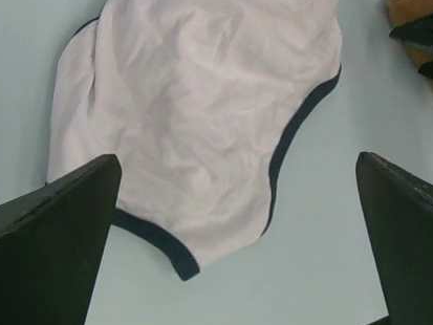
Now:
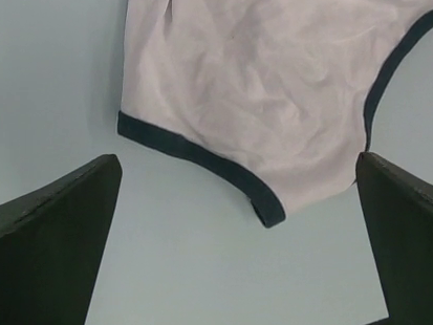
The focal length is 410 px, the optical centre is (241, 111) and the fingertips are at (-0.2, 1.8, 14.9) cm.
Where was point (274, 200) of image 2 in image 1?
[189, 255]
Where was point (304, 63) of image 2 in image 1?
[212, 134]
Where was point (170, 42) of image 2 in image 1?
[93, 119]
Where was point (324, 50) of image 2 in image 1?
[230, 122]
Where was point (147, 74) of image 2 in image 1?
[71, 150]
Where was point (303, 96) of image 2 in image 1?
[213, 162]
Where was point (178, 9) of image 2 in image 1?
[101, 90]
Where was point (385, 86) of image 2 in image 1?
[286, 149]
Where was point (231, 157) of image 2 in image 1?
[149, 219]
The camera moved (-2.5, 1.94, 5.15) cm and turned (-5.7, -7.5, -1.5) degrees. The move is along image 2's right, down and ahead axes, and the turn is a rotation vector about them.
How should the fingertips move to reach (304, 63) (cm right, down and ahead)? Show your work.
In image 1: (212, 134)
Lens distortion: small
Corrected for the turn = (212, 134) rotated by (5.7, 7.5, 1.5) degrees = (266, 93)
Parallax in x = 266 − 304 = -38 px
Pixels from centre = 266 − 241 = 25 px
Depth = (focal length × move right − pixels from centre × move ahead) / parallax = (410 × (-2.5) − 25 × 5.15) / (-38) = (-1025 − 128.75) / (-38) = -1153.75 / (-38) = 30.4 cm
Right of the camera = (x − centre x) × depth / focal length = (304 − 241) × 30.4 / 410 = 4.7 cm
Down from the camera = (y − centre y) × depth / focal length = (63 − 111) × 30.4 / 410 = -3.6 cm
From the fingertips = (right, down, depth) − fingertips = (4.7, -3.6, 30.4) − (-0.2, 1.8, 14.9) = (4.9, -5.4, 15.5) cm
If I closed now, would that point be between the fingertips? no
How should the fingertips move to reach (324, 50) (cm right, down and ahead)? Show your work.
In image 1: (230, 122)
Lens distortion: small
Corrected for the turn = (230, 122) rotated by (5.7, 7.5, 1.5) degrees = (284, 81)
Parallax in x = 284 − 324 = -40 px
Pixels from centre = 284 − 241 = 43 px
Depth = (focal length × move right − pixels from centre × move ahead) / parallax = (410 × (-2.5) − 43 × 5.15) / (-40) = (-1025 − 221.45) / (-40) = -1246.45 / (-40) = 31.2 cm
Right of the camera = (x − centre x) × depth / focal length = (324 − 241) × 31.2 / 410 = 6.3 cm
Down from the camera = (y − centre y) × depth / focal length = (50 − 111) × 31.2 / 410 = -4.6 cm
From the fingertips = (right, down, depth) − fingertips = (6.3, -4.6, 31.2) − (-0.2, 1.8, 14.9) = (6.5, -6.4, 16.3) cm
If I closed now, would that point be between the fingertips? no
